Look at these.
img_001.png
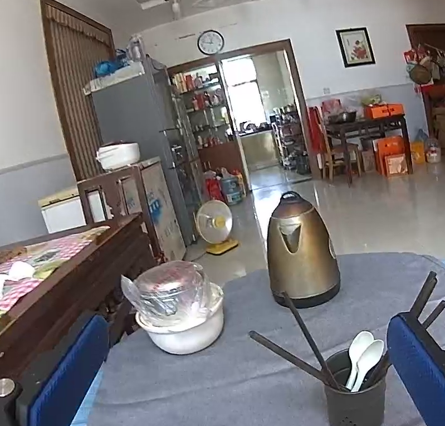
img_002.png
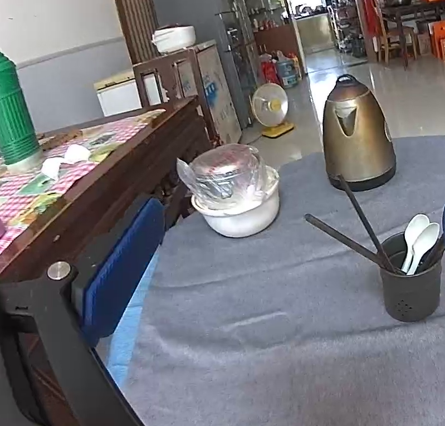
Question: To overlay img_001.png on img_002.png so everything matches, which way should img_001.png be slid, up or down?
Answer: up

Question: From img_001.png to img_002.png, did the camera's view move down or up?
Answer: down

